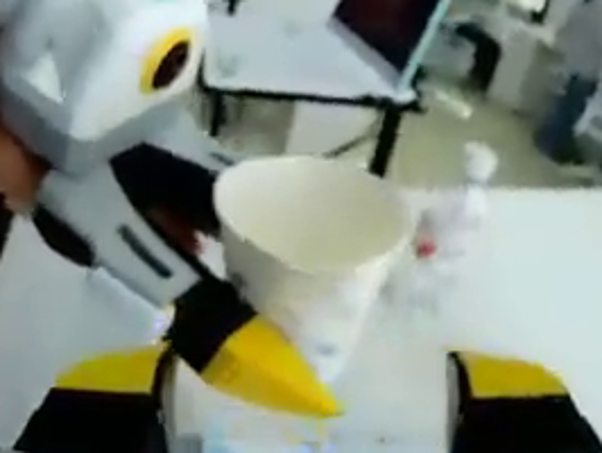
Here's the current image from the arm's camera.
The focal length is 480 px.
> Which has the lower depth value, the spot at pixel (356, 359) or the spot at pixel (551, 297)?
the spot at pixel (356, 359)
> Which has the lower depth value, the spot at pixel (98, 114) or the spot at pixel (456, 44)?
the spot at pixel (98, 114)
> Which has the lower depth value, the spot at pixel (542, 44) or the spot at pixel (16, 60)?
the spot at pixel (16, 60)
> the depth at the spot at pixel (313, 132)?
212.2 cm
